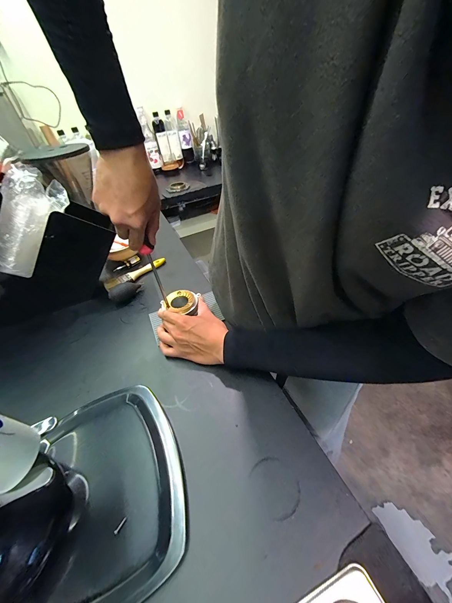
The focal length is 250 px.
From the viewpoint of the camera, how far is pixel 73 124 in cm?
124.2

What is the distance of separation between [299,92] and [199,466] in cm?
39.4

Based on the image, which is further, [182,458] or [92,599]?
[182,458]

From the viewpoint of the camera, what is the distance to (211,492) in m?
0.304

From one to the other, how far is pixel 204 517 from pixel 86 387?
281mm

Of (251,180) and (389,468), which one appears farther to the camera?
(389,468)

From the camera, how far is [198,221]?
140.0 centimetres

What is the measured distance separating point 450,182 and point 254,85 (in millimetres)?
132

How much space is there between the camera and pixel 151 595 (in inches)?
9.55

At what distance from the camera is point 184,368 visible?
0.437m

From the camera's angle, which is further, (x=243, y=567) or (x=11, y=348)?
(x=11, y=348)

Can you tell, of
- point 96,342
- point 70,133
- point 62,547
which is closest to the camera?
point 62,547

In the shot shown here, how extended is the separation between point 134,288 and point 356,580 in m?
0.594

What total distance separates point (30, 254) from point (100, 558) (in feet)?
1.720

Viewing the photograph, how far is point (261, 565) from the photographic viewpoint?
253 millimetres

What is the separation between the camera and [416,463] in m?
1.061

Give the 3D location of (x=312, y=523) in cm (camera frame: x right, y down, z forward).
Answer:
(9.4, 24.3, 27.0)

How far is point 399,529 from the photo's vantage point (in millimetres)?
907

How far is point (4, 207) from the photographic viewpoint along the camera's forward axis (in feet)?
1.532

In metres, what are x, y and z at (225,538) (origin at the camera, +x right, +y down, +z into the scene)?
(0.000, 0.262, 0.271)

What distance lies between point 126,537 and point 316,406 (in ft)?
1.561

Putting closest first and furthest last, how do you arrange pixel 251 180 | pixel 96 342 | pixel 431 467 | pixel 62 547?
pixel 251 180
pixel 62 547
pixel 96 342
pixel 431 467

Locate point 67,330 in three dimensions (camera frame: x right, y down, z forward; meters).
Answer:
(-0.355, 0.066, 0.551)
